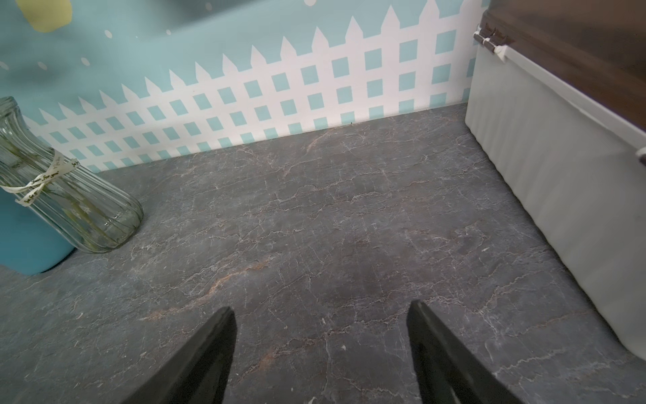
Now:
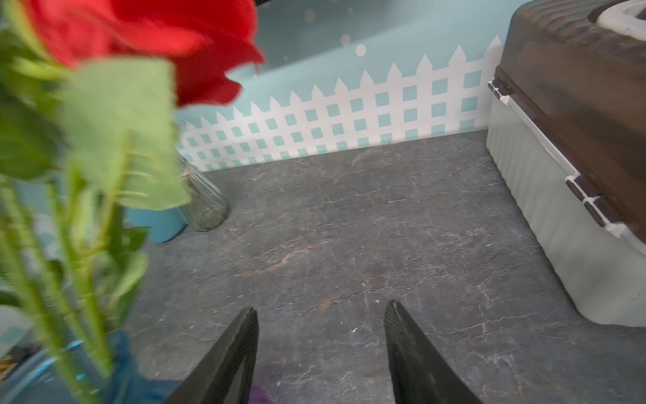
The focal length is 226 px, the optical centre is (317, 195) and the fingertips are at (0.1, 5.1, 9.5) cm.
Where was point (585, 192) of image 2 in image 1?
out of view
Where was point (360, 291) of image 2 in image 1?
[319, 333]
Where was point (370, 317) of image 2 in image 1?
[334, 375]
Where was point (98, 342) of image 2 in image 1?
out of view
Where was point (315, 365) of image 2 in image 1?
out of view
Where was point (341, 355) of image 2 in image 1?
out of view
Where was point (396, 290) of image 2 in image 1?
[370, 326]
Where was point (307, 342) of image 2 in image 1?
out of view
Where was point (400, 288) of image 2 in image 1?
[375, 323]
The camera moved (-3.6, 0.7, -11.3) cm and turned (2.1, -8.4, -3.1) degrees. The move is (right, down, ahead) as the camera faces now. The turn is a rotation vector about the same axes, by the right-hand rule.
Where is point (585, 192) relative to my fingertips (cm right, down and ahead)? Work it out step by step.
In image 1: out of view, so can't triangulate
Estimated depth ≈ 20.0 cm
Right of the camera = (x − centre x) × depth / focal length = (585 − 317) × 20.0 / 226 = 23.7 cm
Down from the camera = (y − centre y) × depth / focal length = (192 − 195) × 20.0 / 226 = -0.3 cm
From the fingertips = (right, down, depth) − fingertips = (23.7, -0.3, 20.0) − (0.1, 5.1, 9.5) = (23.6, -5.4, 10.5) cm
Between the fingers? no
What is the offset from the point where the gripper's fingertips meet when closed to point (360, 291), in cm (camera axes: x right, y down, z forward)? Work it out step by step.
In image 1: (319, 333)
Lens distortion: small
Corrected for the turn = (319, 333) rotated by (-2.1, 8.4, 3.1) degrees = (345, 347)
Disparity in y = 347 − 291 = 56 px
Pixels from centre = 347 − 195 = 152 px
Depth = (focal length × move down − pixels from centre × move ahead) / disparity = (226 × 0.7 − 152 × (-11.3)) / 56 = (158.2 − (-1717.6)) / 56 = 1875.8 / 56 = 33.5 cm
Right of the camera ≈ 6.4 cm
Down from the camera ≈ 13.3 cm
From the fingertips = (right, down, depth) − fingertips = (6.4, 13.3, 33.5) − (0.1, 5.1, 9.5) = (6.3, 8.2, 24.0) cm
Between the fingers? no
